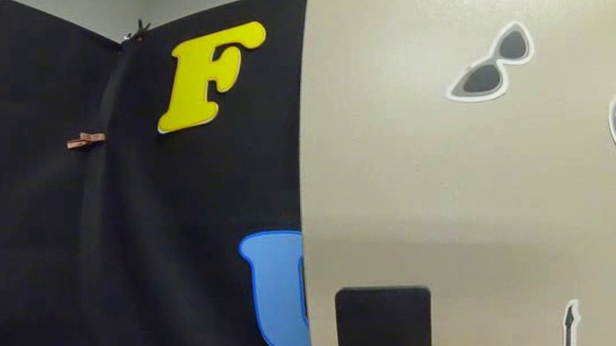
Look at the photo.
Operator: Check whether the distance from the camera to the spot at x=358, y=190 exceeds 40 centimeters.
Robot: nope
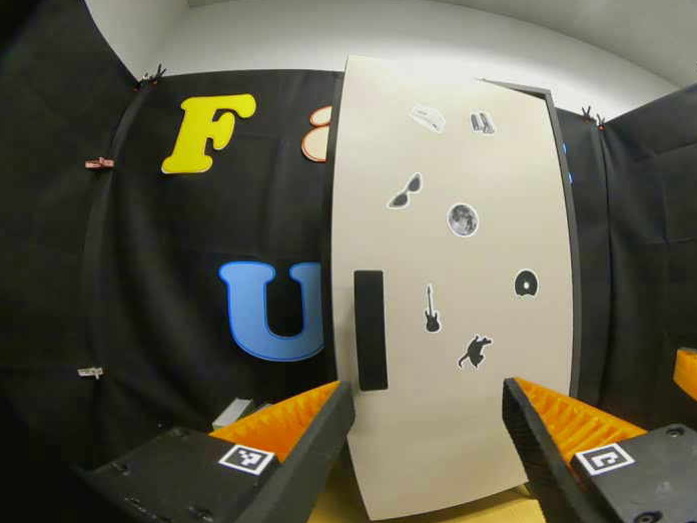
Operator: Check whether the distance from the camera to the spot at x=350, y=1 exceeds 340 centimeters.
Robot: nope
